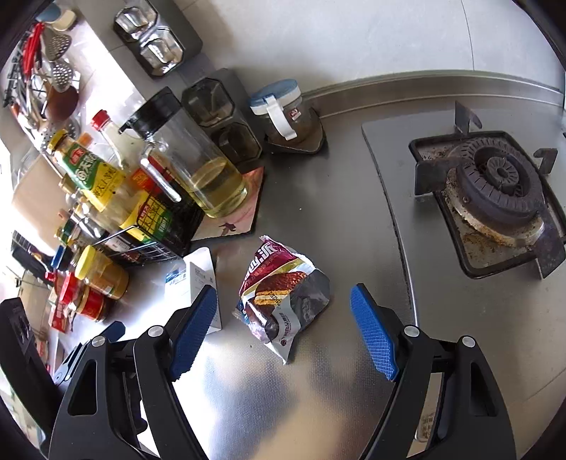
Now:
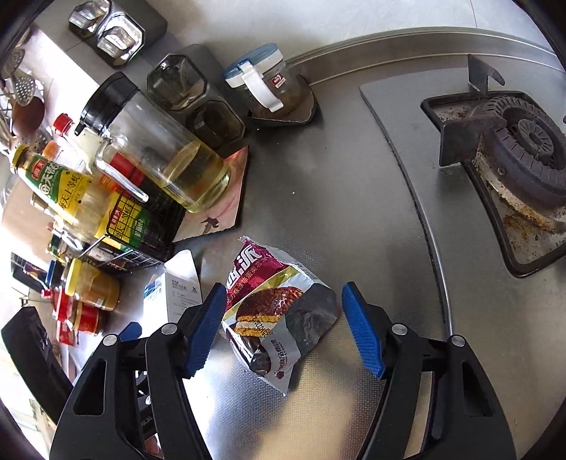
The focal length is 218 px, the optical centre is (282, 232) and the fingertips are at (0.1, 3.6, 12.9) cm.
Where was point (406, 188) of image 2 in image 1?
[387, 211]
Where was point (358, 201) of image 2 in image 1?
[351, 219]
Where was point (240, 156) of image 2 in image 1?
[256, 174]
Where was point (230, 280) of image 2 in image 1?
[252, 266]
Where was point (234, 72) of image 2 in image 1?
[260, 102]
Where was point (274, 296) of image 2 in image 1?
[285, 278]
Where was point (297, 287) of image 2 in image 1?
[303, 271]
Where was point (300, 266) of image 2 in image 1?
[306, 258]
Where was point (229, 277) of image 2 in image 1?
[251, 264]
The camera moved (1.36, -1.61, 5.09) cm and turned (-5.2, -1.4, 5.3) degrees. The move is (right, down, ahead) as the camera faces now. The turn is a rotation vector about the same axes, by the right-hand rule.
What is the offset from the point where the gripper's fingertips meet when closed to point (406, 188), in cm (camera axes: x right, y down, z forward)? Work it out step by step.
Same point in image 1: (387, 211)
Lens distortion: too large to triangulate
Depth ≈ 15.1 cm
Right of the camera ≈ 9.9 cm
Down from the camera ≈ -3.5 cm
From the fingertips = (right, down, depth) − fingertips = (9.9, -3.5, 15.1) − (0.1, 3.6, 12.9) = (9.8, -7.1, 2.2) cm
Between the fingers? no
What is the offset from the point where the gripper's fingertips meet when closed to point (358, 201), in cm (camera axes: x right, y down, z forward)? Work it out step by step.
Same point in image 1: (351, 219)
Lens distortion: small
Corrected for the turn = (351, 219) rotated by (5.2, 1.4, -5.3) degrees = (355, 192)
Shift in y = 192 − 201 = -9 px, too small to triangulate
Depth ≈ 16.8 cm
Right of the camera ≈ 6.2 cm
Down from the camera ≈ -2.5 cm
From the fingertips = (right, down, depth) − fingertips = (6.2, -2.5, 16.8) − (0.1, 3.6, 12.9) = (6.1, -6.1, 3.9) cm
Between the fingers? no
